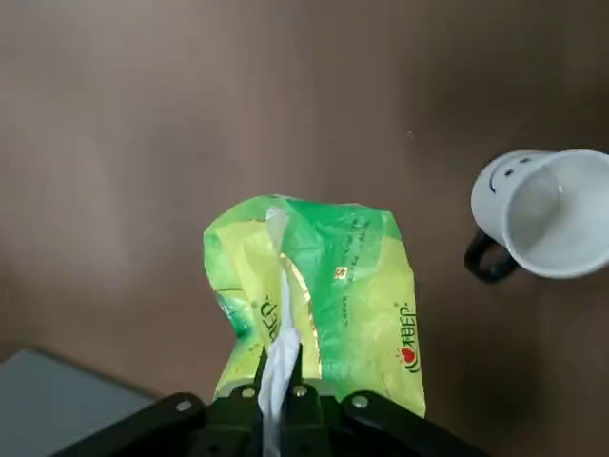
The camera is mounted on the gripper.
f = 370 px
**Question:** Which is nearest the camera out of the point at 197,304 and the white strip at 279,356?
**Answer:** The white strip at 279,356

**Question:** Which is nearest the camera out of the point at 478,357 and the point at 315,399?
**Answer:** The point at 315,399

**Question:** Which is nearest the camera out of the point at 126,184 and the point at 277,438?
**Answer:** The point at 277,438

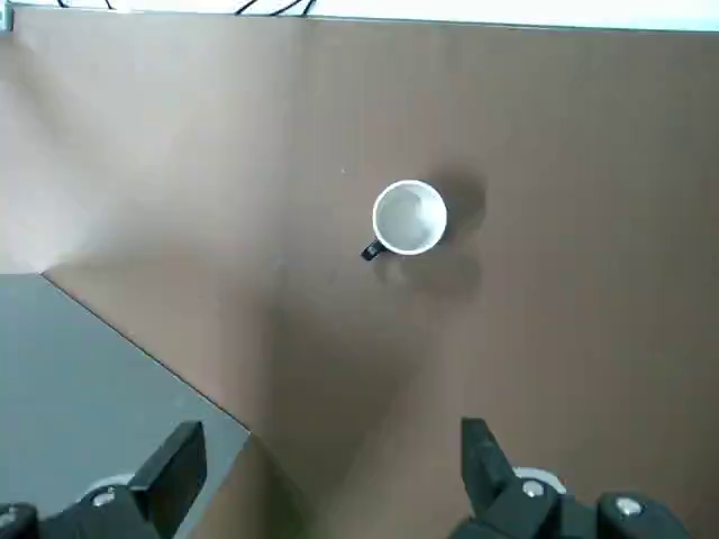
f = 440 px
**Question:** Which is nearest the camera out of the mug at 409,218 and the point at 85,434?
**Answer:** The point at 85,434

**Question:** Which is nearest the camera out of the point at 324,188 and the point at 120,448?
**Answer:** The point at 120,448

